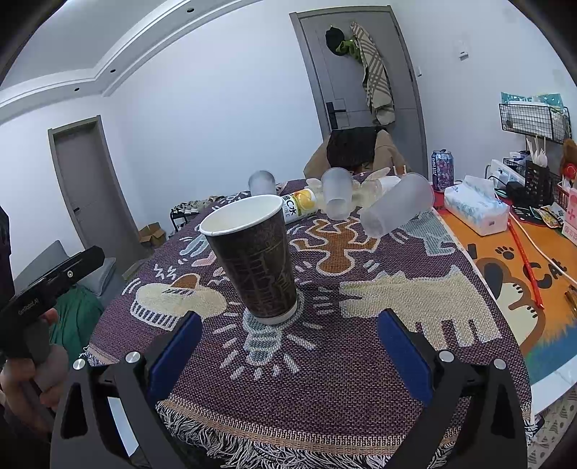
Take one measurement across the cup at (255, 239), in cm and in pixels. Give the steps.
Physical size ≈ 14.5 cm
Opposite edges: (233, 202), (296, 307)
Size in the image = √((296 - 233)² + (307 - 202)²) = 122 px
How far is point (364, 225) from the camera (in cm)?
37.6
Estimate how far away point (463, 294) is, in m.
0.203
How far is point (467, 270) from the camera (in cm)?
22.8
